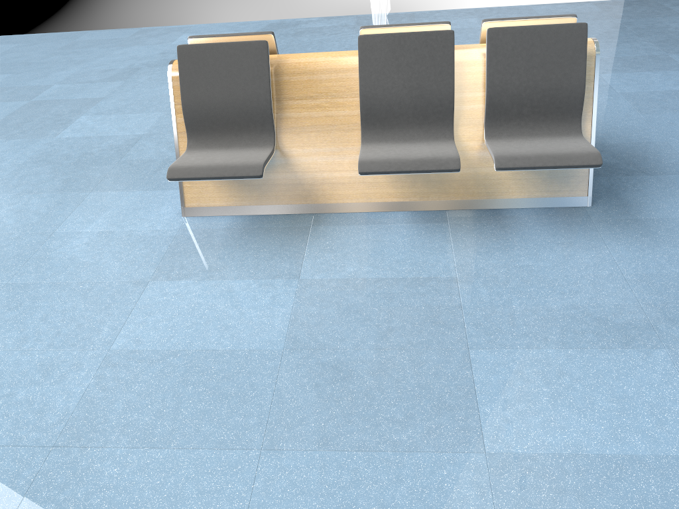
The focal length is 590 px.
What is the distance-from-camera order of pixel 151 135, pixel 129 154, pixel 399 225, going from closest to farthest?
pixel 399 225
pixel 129 154
pixel 151 135

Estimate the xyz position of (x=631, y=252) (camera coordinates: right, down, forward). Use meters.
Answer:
(1.38, -0.01, 2.79)

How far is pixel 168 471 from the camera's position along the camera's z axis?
193 cm

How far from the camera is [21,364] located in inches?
95.2

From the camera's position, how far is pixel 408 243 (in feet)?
9.81

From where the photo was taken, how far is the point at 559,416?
2.00m

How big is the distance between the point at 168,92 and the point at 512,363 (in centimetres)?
438

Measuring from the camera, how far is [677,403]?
2.01m

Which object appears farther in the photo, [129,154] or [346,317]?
[129,154]

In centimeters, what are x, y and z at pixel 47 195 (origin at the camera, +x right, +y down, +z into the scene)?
(-187, -38, 376)

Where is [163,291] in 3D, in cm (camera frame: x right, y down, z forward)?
(-83, 17, 279)

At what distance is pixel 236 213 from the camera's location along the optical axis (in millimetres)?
3361

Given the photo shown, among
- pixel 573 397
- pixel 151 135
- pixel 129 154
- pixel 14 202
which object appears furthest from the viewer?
pixel 151 135

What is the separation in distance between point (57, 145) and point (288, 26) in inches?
154

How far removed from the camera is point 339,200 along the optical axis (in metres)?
3.29

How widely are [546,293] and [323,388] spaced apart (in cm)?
108

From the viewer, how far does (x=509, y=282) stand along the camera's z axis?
2.65m

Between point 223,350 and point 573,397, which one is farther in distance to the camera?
point 223,350

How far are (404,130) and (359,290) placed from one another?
0.98 m

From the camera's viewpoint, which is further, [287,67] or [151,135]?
[151,135]

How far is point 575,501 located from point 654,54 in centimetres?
497

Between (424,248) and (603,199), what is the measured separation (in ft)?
3.61

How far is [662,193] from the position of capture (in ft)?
10.6
